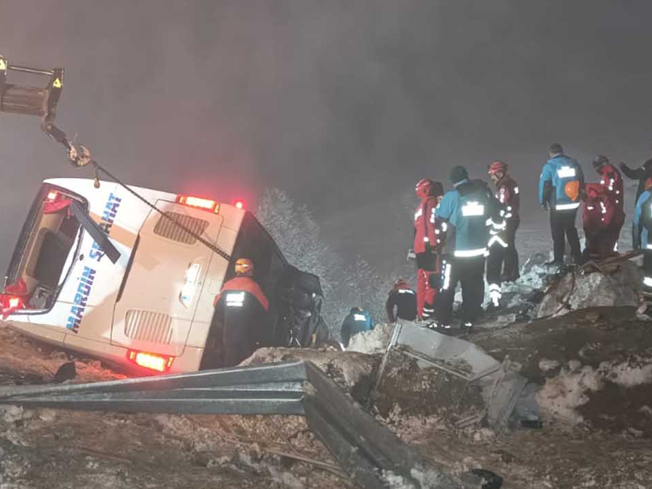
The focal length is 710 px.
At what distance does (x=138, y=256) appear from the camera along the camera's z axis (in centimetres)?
698

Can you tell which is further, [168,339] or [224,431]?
[168,339]

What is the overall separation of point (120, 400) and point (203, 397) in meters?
0.48

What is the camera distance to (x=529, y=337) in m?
5.49

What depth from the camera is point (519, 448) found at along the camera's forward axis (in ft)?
15.3

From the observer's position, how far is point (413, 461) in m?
3.42

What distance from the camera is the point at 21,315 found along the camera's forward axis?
277 inches

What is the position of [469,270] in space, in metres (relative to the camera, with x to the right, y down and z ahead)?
(1.72, 0.32, 8.88)

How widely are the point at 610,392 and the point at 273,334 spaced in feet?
14.5

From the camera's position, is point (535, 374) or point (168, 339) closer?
point (535, 374)

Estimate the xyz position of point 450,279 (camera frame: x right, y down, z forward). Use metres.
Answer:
(1.50, 0.44, 8.93)

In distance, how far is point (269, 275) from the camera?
8.61 metres

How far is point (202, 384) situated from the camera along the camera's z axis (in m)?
4.26

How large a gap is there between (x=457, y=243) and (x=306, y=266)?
62.6m

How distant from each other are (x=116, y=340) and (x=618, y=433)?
445cm

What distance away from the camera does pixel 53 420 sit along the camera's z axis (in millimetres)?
4021

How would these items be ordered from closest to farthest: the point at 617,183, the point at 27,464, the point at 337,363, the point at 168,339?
1. the point at 27,464
2. the point at 337,363
3. the point at 168,339
4. the point at 617,183

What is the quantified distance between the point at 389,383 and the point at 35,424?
245 cm

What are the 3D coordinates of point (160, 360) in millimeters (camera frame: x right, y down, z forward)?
(-1616, 1132, 6800)

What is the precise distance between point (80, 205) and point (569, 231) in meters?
7.63

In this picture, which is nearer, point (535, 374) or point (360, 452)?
point (360, 452)

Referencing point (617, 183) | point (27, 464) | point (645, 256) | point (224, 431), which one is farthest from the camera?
point (617, 183)

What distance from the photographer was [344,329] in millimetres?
11133
